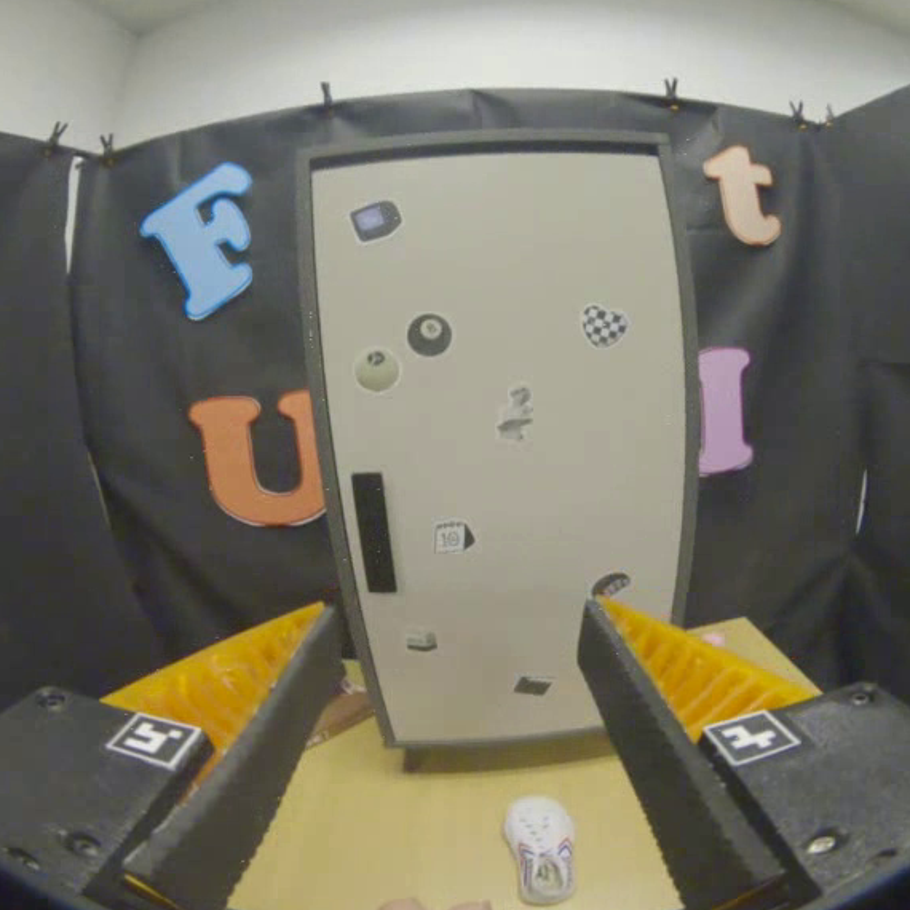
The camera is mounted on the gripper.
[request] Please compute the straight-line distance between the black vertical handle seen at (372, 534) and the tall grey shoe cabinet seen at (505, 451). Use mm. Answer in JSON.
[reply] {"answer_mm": 171}
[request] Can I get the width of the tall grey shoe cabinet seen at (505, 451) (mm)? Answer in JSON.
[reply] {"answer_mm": 385}
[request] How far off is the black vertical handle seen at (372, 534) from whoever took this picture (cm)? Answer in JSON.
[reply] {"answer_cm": 53.7}
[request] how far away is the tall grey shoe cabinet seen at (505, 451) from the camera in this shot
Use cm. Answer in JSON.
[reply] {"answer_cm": 51.9}
